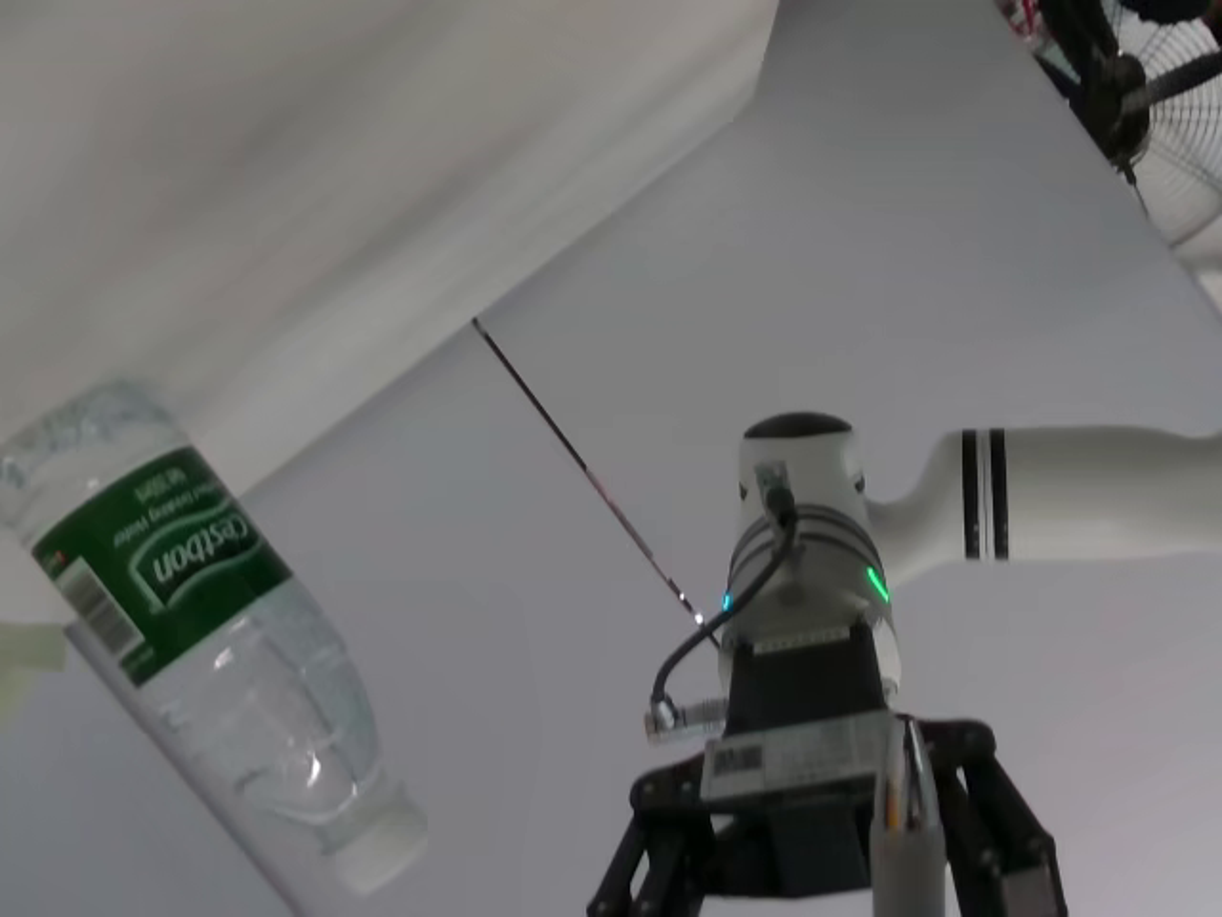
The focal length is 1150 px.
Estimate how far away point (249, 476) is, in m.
0.758
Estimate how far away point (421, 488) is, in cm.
81.9
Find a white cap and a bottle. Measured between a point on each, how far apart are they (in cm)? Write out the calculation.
White cap: pixel (392, 841), depth ~ 37.1 cm
Bottle: pixel (176, 587), depth ~ 35.1 cm
Difference across the image ~ 10.3 cm
Depth difference = 37.1 - 35.1 = 2.0 cm
Straight-line distance = sqrt(difference across the image**2 + depth difference**2) = sqrt(10.3**2 + 2.0**2) = 10.5 cm
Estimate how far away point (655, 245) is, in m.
0.782
